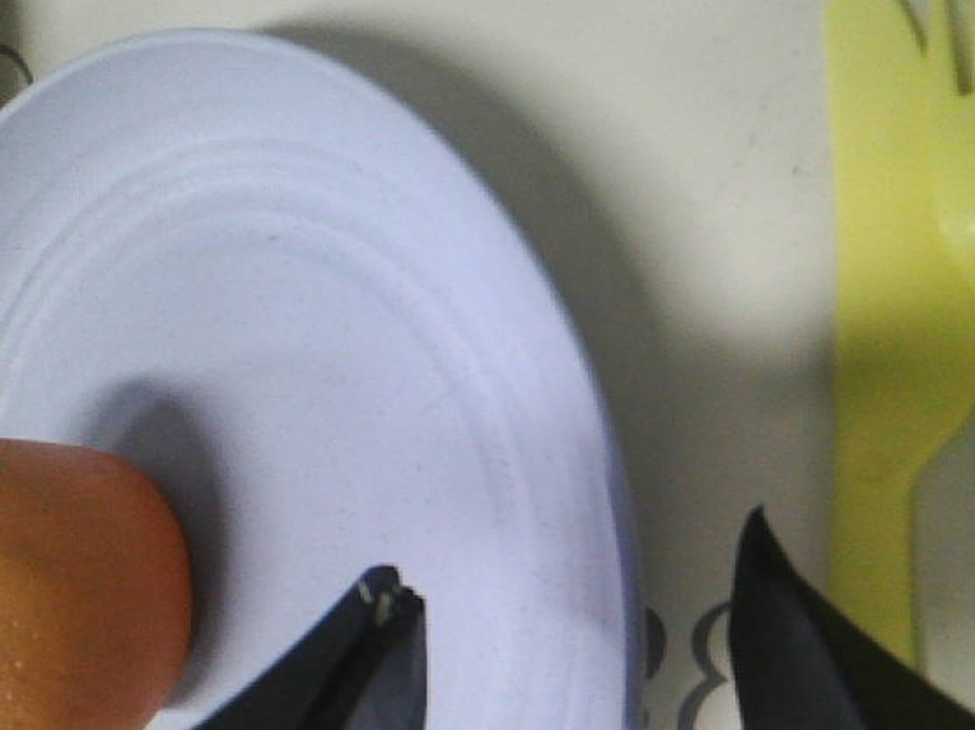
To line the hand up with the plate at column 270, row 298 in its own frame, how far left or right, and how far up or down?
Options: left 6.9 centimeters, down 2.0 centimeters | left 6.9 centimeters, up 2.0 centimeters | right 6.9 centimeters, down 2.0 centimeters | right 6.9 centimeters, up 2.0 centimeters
left 6.9 centimeters, up 2.0 centimeters
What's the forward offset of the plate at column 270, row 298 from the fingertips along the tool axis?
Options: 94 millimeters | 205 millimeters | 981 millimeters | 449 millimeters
94 millimeters
